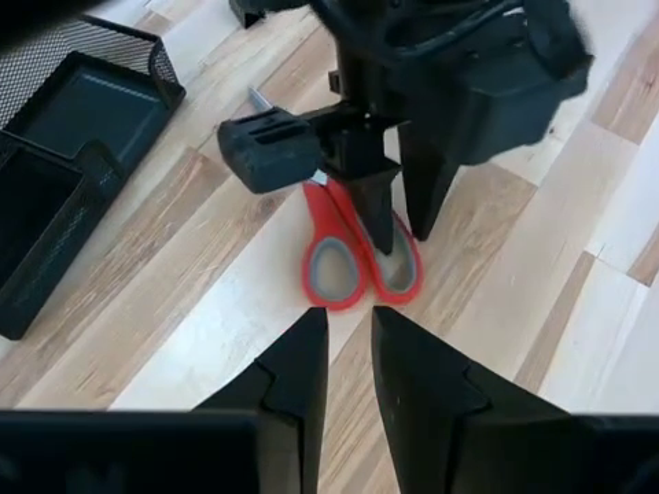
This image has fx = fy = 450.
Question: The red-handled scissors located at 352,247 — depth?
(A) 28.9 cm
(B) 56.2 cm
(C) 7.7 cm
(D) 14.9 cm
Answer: A

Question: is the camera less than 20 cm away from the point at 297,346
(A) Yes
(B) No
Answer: A

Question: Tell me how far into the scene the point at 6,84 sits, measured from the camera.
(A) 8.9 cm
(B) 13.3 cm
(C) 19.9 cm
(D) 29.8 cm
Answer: D

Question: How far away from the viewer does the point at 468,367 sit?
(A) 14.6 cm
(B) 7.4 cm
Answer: B

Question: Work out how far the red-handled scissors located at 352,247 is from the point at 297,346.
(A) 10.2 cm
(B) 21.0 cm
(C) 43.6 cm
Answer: B

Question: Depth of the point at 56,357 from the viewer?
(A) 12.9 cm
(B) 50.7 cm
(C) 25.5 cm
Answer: C

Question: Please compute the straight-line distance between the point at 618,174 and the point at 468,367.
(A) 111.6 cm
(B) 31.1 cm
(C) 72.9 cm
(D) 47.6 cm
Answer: B

